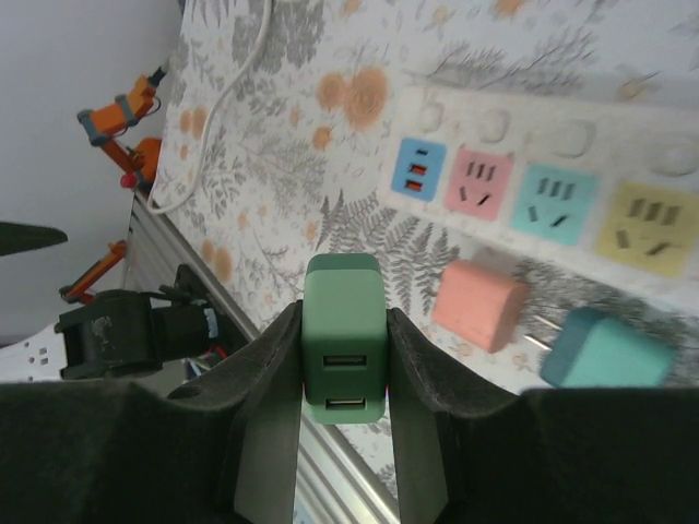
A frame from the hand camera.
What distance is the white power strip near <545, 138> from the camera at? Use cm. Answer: 20.8
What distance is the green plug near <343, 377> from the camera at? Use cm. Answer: 12.2
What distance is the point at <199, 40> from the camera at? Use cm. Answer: 52.1
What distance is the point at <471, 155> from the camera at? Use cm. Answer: 23.7
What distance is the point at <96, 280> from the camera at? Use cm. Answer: 73.6
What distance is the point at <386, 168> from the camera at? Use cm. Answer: 28.0
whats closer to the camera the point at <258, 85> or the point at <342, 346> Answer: point at <342, 346>
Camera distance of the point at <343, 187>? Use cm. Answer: 35.3
